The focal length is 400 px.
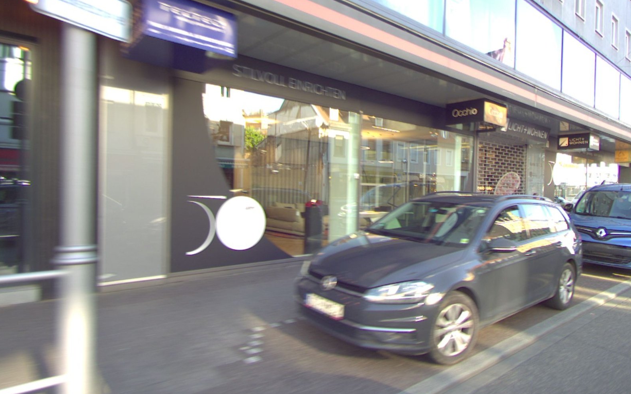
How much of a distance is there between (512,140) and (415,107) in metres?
5.61

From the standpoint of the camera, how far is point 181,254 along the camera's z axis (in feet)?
19.4

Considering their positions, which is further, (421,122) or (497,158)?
(497,158)

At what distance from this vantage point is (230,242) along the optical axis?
6.41 m

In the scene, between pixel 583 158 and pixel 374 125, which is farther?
pixel 583 158

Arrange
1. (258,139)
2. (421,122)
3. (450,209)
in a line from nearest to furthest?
(450,209)
(421,122)
(258,139)

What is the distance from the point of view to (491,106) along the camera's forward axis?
856 cm

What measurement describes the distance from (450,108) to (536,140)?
596 cm

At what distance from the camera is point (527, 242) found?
170 inches

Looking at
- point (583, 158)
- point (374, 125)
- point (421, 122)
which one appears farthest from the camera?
point (583, 158)

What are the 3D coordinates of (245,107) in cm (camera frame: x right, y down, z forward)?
(-151, -185, 855)

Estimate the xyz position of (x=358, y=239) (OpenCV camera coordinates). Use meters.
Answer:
(0.46, 0.43, 4.22)

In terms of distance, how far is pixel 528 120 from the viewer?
36.9 ft

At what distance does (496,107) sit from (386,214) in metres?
5.25

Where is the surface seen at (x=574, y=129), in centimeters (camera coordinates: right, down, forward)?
(886, -223, 1308)

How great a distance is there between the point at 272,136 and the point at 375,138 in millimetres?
3413

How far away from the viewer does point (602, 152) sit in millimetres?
17425

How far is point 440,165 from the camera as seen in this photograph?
11.0m

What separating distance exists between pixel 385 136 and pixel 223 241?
7.91 meters

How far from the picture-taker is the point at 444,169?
10883 mm

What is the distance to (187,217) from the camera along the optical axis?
597 centimetres

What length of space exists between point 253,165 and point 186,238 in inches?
262

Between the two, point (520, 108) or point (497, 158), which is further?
point (497, 158)
